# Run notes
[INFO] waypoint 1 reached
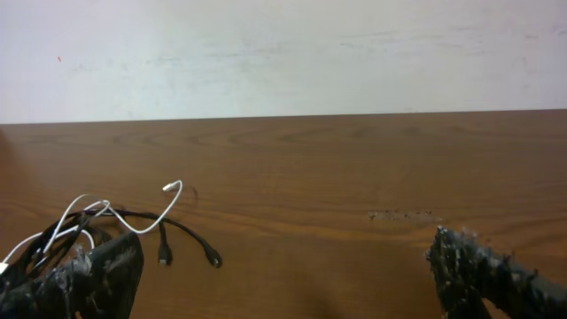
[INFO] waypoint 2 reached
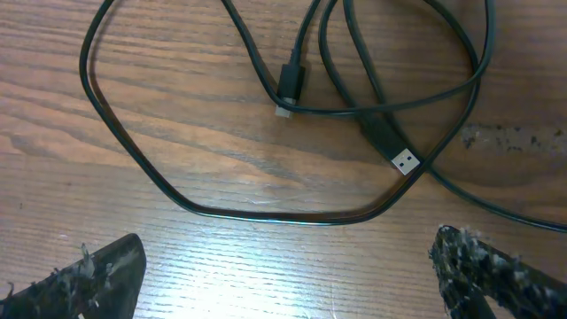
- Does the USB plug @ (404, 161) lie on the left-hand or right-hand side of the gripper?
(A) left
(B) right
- B
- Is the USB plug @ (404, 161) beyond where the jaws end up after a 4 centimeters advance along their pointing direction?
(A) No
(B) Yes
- B
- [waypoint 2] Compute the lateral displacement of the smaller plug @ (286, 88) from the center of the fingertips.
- Right 0.3 centimeters.
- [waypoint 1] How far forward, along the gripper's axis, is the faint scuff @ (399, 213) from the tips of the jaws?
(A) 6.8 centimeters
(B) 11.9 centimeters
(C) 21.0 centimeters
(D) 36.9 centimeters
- C
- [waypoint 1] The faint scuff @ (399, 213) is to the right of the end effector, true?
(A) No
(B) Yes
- B
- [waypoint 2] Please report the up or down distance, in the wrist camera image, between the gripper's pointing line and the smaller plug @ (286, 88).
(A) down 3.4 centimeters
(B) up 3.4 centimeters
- B
